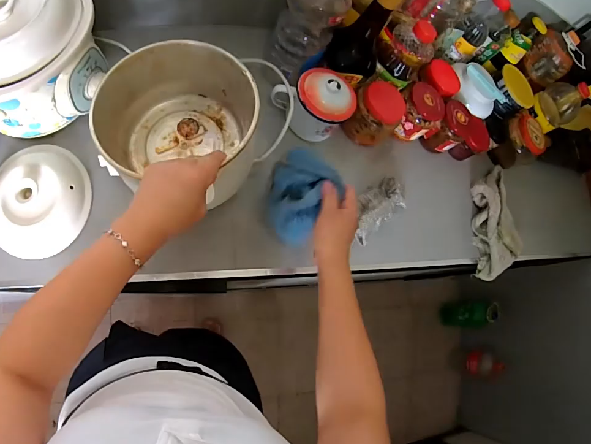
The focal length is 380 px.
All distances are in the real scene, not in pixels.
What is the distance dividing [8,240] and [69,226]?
10.6cm

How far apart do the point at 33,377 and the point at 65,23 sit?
423 millimetres

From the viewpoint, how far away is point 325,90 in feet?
1.80

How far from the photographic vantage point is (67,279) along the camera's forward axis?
0.28 m

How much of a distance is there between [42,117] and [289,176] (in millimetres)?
361

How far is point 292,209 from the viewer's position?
1.641ft

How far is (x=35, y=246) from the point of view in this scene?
1.497 feet

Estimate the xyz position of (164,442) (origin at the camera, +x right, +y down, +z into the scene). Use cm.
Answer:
(-7.9, 14.4, 20.5)

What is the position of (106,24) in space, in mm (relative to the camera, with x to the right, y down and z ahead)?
(-311, -375, 560)

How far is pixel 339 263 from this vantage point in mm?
465

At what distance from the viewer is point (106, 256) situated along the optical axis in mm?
304

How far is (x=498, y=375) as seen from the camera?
4.571 feet

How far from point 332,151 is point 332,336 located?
35.5cm

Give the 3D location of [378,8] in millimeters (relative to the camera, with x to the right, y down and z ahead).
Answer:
(142, -312, 489)

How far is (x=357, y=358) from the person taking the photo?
0.41 metres

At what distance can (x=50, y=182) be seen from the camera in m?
0.46
